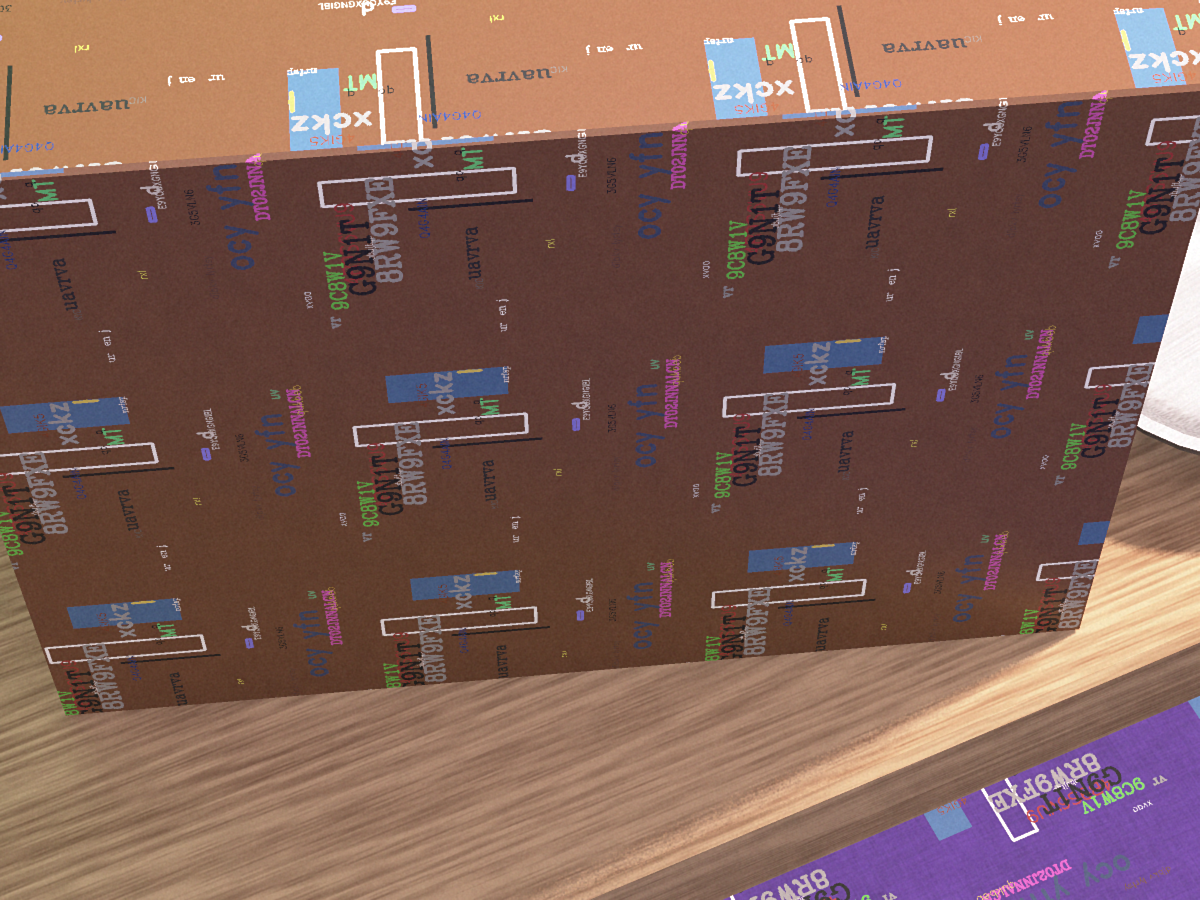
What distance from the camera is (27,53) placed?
0.394 metres

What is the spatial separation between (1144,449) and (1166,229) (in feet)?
0.447

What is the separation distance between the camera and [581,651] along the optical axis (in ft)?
1.668

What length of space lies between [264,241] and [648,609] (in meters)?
0.133

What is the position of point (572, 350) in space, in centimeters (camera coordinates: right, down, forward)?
(-0.5, -1.6, 42.8)

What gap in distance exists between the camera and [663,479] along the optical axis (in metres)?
0.462

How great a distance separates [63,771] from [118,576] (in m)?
0.054

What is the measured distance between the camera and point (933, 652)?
518mm

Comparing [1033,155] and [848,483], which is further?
[848,483]

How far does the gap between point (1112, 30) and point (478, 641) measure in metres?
0.178

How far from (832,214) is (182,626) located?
157mm

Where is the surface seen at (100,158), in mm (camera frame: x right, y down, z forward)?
(-74, -43, 382)

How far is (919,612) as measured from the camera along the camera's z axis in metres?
0.508

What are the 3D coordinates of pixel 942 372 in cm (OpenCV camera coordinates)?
(5.8, -1.3, 44.3)

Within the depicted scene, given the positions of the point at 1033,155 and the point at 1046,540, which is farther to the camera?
the point at 1046,540

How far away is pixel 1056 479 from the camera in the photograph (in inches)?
18.65

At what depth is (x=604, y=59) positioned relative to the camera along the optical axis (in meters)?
0.393

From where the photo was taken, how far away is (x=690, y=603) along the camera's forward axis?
1.632 feet

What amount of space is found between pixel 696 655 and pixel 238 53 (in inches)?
6.83

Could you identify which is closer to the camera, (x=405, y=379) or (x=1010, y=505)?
(x=405, y=379)

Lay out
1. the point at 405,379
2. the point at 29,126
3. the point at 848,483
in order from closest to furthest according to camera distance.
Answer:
the point at 29,126
the point at 405,379
the point at 848,483

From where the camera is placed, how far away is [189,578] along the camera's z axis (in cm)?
47.3

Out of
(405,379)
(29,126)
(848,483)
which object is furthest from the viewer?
(848,483)
